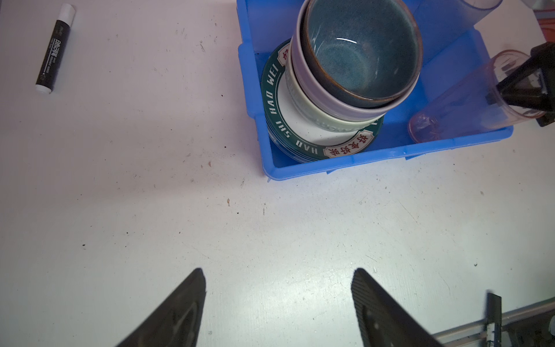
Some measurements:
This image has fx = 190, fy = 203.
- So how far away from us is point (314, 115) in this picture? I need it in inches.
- 9.5in.
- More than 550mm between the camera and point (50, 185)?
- No.
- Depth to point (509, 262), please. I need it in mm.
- 344mm.
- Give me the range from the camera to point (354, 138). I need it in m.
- 0.305m.
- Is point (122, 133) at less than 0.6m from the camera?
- Yes.
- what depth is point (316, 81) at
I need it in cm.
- 20.2cm.
